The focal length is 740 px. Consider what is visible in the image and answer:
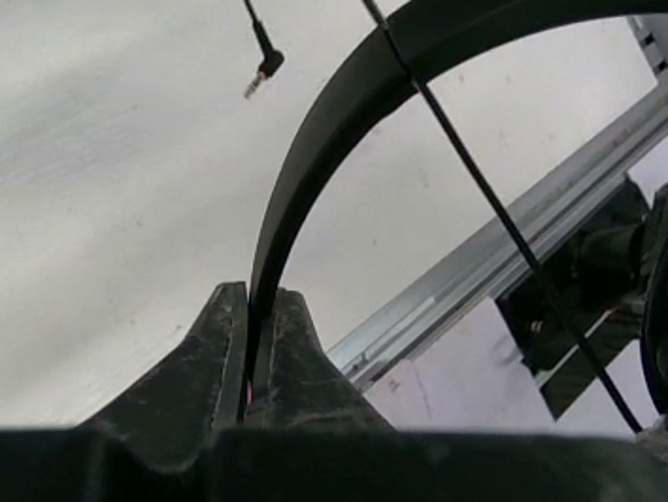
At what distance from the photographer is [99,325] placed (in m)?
0.416

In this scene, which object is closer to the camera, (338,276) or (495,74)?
(338,276)

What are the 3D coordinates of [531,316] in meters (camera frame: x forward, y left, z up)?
(0.585, -0.152, -0.050)

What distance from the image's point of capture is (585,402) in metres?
0.615

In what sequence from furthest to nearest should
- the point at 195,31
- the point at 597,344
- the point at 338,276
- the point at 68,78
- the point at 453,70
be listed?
the point at 597,344
the point at 453,70
the point at 338,276
the point at 195,31
the point at 68,78

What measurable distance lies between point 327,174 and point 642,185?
0.631m

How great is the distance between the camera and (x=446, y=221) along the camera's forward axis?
55.9 cm

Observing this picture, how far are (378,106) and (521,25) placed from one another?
0.077 ft

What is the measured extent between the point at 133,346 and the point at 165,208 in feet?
0.277

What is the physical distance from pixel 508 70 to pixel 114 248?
1.189 ft

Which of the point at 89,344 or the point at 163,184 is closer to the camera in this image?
the point at 89,344

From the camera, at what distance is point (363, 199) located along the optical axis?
1.715 ft

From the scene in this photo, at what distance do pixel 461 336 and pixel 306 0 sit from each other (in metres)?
0.266

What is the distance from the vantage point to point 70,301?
40.9 centimetres

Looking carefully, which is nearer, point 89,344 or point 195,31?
point 89,344

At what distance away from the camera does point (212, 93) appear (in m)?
0.472

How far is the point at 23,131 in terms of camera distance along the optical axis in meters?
0.407

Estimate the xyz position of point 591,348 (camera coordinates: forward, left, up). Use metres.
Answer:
(0.621, -0.210, -0.079)

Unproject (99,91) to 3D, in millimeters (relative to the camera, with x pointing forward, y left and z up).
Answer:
(432, 141, 95)

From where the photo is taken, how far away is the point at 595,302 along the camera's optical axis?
0.608m

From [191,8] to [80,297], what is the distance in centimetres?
20.0

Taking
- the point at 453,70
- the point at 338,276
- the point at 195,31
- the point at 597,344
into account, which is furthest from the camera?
the point at 597,344

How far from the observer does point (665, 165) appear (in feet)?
2.307
